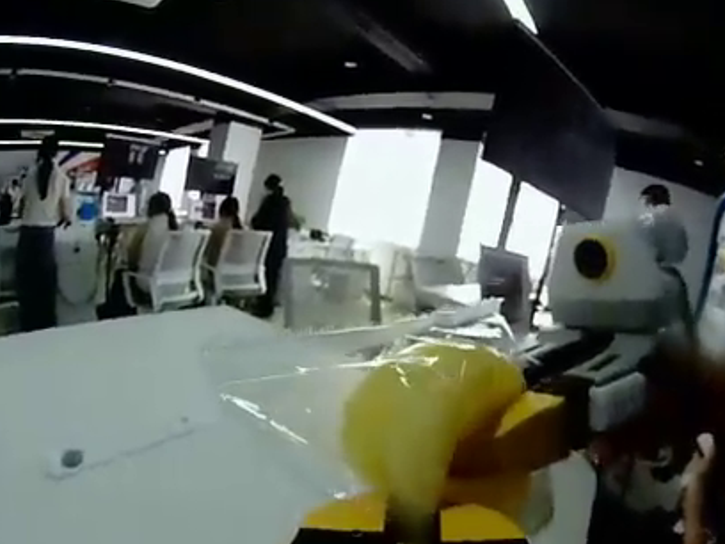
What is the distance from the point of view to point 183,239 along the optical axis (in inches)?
90.18

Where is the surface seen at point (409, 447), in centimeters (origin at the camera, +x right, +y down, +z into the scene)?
(1.3, 5.1, 10.1)

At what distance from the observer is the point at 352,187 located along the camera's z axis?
4.651m

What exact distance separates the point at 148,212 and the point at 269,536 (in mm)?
2522

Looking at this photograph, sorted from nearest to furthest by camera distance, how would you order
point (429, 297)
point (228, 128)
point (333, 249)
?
point (429, 297), point (333, 249), point (228, 128)

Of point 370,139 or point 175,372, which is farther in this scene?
point 370,139

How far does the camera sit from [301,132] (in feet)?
16.677

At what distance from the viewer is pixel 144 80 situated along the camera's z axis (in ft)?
12.615

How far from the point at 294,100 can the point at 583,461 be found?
4398mm

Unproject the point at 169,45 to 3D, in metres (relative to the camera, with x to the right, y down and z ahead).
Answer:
(-2.085, -2.396, 3.027)

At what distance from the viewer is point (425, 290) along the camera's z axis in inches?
85.37

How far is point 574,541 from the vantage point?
1.097ft

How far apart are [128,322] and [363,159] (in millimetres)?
4108

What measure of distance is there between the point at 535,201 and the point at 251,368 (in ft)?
10.274

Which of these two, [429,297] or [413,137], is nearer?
[429,297]

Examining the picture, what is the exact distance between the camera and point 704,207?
224.3 cm

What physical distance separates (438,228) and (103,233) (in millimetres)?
3436

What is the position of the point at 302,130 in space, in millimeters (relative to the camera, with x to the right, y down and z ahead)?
(-880, -2001, 5033)

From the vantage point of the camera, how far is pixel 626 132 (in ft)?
8.018

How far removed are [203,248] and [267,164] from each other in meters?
3.314

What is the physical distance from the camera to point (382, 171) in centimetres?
443.0

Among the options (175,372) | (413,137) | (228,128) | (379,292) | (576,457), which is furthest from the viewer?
(228,128)

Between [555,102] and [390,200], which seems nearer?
[555,102]
